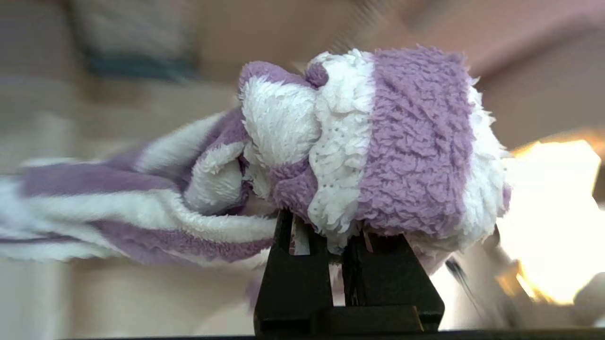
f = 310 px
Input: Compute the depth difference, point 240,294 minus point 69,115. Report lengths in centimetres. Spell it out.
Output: Six centimetres.
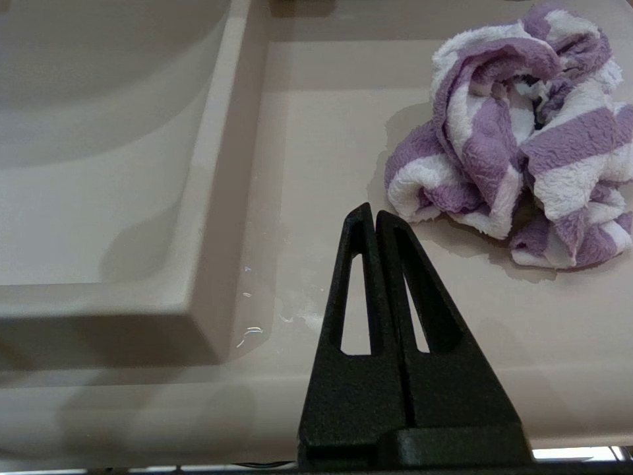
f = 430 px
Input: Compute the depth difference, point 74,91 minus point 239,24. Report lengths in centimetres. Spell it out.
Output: Fourteen centimetres.
